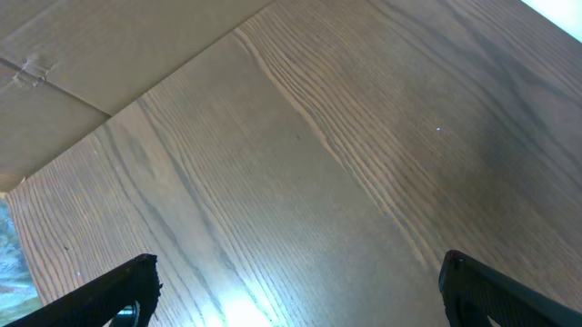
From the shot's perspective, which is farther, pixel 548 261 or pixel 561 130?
pixel 561 130

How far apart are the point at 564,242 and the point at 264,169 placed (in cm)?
36.6

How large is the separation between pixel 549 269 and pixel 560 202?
0.262 ft

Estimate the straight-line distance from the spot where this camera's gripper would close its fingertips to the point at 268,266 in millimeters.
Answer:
295

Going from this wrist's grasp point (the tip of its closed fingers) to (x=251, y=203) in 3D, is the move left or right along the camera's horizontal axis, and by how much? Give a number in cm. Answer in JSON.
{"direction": "left", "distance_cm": 5.5}

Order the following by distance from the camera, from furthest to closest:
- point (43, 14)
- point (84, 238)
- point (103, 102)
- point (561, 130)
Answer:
point (103, 102)
point (84, 238)
point (561, 130)
point (43, 14)

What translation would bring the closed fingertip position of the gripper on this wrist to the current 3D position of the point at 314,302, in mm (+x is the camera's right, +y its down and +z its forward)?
(26, 132, 258)

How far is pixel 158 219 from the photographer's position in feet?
1.354

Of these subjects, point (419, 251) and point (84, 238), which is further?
point (84, 238)

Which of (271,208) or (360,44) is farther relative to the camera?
(360,44)

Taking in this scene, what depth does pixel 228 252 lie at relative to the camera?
38.5 cm

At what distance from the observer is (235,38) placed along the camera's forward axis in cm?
48.0

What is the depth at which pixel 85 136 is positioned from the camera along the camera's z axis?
0.471 m

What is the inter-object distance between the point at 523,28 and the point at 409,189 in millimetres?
286

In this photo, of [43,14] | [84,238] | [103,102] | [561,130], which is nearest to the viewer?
[43,14]

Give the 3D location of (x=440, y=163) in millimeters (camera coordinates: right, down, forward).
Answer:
(189, -1, 377)

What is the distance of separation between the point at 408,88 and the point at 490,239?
8.56 inches

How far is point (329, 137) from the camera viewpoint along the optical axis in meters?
0.409

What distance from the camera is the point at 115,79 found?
43.3 centimetres

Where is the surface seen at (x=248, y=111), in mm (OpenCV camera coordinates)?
(-66, -79, 439)

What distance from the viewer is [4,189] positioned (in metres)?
0.456

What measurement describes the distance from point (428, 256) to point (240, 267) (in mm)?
231

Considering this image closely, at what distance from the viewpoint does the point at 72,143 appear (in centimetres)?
47.1

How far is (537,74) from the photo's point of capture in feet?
1.274

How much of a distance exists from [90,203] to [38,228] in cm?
8.8

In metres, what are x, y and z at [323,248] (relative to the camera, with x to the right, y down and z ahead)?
(0.038, 0.105, 0.369)

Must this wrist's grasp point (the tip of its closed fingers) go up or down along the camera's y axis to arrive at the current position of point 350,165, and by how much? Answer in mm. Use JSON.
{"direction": "up", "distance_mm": 32}
